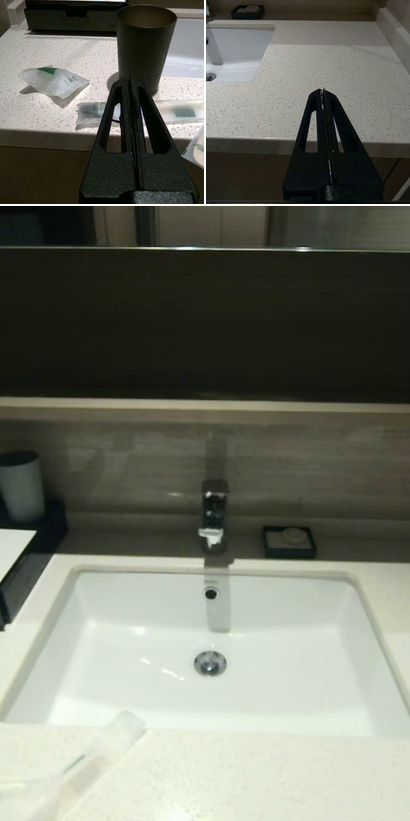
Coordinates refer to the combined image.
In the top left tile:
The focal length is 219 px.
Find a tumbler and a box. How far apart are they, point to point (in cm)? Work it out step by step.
Tumbler: pixel (145, 46), depth ≈ 26.5 cm
Box: pixel (77, 5), depth ≈ 44.4 cm
Offset across the image ≈ 16.5 cm
Depth offset = 44.4 - 26.5 = 17.9 cm
Straight-line distance = sqrt(offset across the image^2 + depth offset^2) = sqrt(16.5^2 + 17.9^2) = 24.3 cm
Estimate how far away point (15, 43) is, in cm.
44.8
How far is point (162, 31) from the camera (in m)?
0.253
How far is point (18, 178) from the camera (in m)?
0.367
